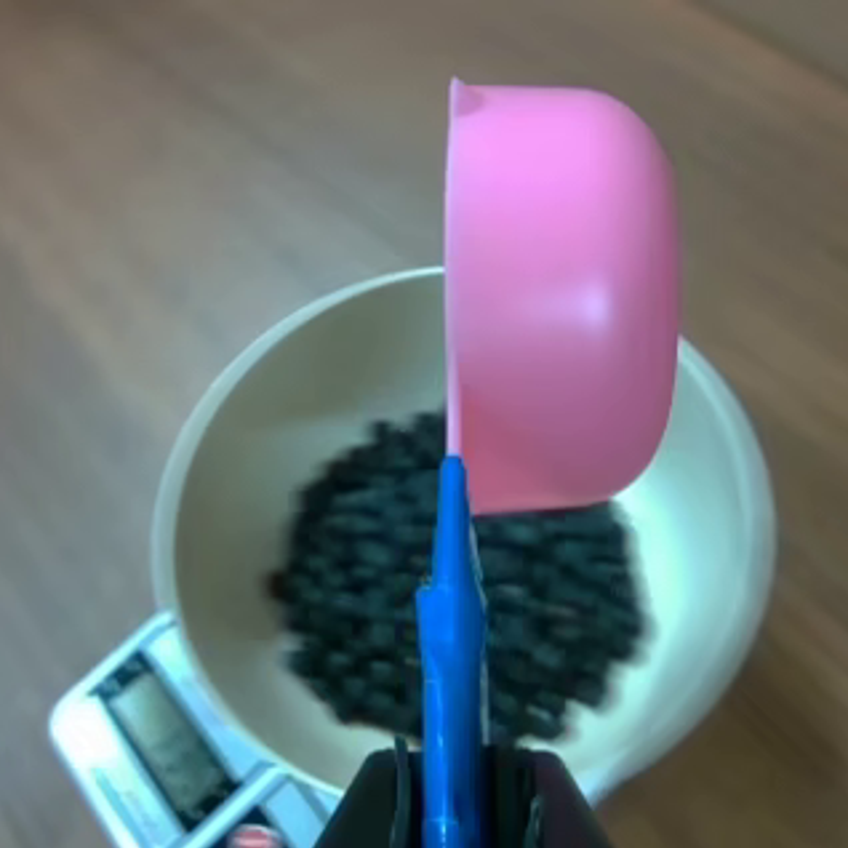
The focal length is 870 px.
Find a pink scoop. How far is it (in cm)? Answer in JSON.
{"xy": [561, 190], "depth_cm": 12.6}
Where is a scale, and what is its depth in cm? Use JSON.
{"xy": [209, 817], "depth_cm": 28.9}
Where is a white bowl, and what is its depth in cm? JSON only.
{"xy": [340, 369], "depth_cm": 29.4}
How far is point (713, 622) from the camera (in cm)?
23.8
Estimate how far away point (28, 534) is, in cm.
36.7
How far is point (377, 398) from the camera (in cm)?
30.9
